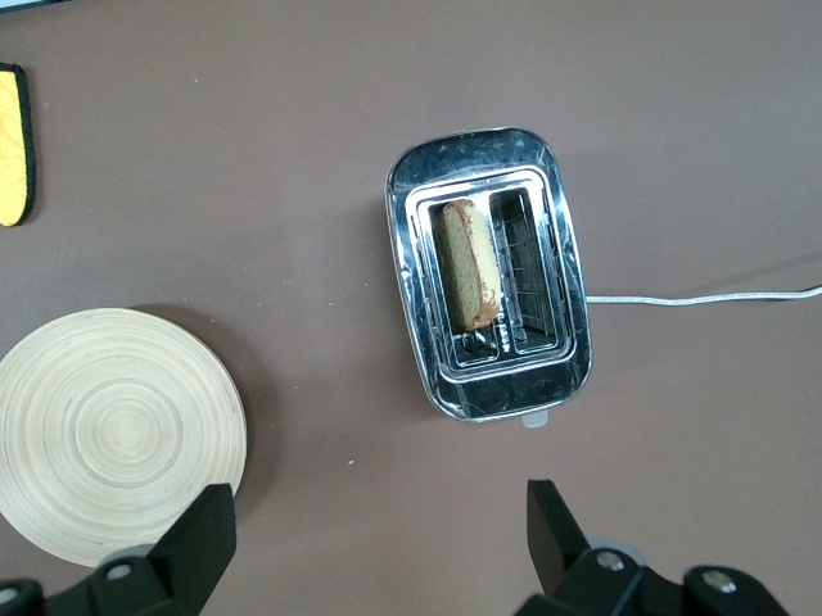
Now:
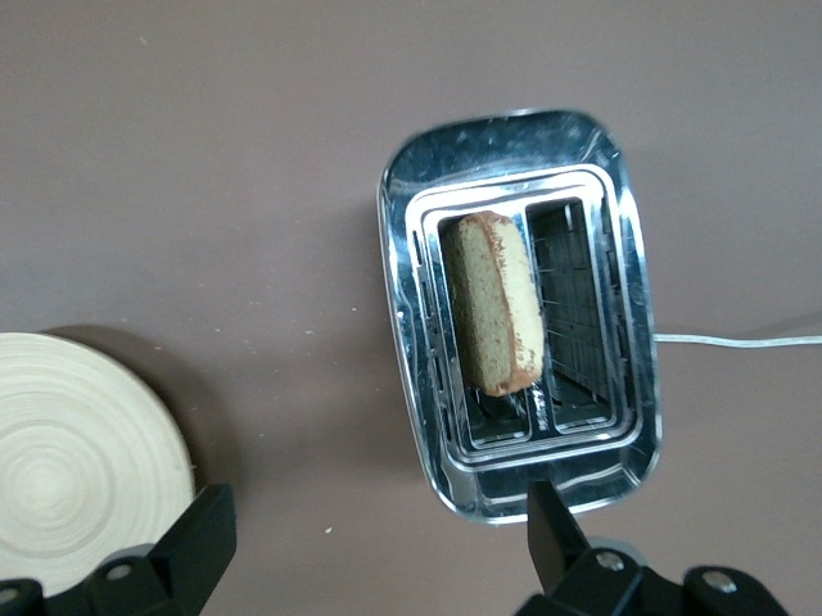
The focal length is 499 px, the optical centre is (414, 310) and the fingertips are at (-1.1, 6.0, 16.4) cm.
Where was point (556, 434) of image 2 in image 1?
[517, 355]
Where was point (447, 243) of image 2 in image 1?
[436, 225]
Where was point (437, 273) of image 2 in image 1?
[428, 244]
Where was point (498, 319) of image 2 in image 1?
[470, 271]
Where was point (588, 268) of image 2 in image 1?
[535, 238]
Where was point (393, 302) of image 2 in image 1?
[398, 266]
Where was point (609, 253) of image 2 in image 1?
[548, 226]
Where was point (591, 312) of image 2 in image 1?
[539, 269]
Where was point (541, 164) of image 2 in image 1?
[498, 166]
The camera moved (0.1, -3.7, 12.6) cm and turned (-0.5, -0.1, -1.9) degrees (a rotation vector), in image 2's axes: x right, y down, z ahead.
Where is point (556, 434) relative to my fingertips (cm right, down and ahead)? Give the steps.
Match in image 1: (517, 355)
Lens distortion: small
Without the rotation = (517, 355) rotated by (0.5, 0.1, 1.9) degrees = (516, 354)
Parallax in y = 354 - 434 = -80 px
Pixels from centre = 354 - 310 = 44 px
Depth = (focal length * move down - pixels from centre * move ahead) / parallax = (499 * (-3.7) - 44 * 12.6) / (-80) = (-1846.3 - 554.4) / (-80) = -2400.7 / (-80) = 30.0 cm
Right of the camera = (x - centre x) * depth / focal length = (556 - 414) * 30.0 / 499 = 8.5 cm
Down from the camera = (y - centre y) * depth / focal length = (434 - 310) * 30.0 / 499 = 7.5 cm
From the fingertips = (right, down, depth) - fingertips = (8.5, 7.5, 30.0) - (-1.1, 6.0, 16.4) = (9.6, 1.5, 13.6) cm
Would the fingertips close on that exact spot? no
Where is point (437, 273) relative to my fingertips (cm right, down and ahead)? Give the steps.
Match in image 1: (428, 244)
Lens distortion: small
Without the rotation = (428, 244) rotated by (0.5, 0.1, 1.9) degrees = (431, 240)
Parallax in y = 240 - 273 = -33 px
Pixels from centre = 240 - 310 = -70 px
Depth = (focal length * move down - pixels from centre * move ahead) / parallax = (499 * (-3.7) - (-70) * 12.6) / (-33) = (-1846.3 - (-882)) / (-33) = -964.3 / (-33) = 29.2 cm
Right of the camera = (x - centre x) * depth / focal length = (437 - 414) * 29.2 / 499 = 1.3 cm
Down from the camera = (y - centre y) * depth / focal length = (273 - 310) * 29.2 / 499 = -2.2 cm
From the fingertips = (right, down, depth) - fingertips = (1.3, -2.2, 29.2) - (-1.1, 6.0, 16.4) = (2.4, -8.2, 12.8) cm
Would the fingertips close on that exact spot? no
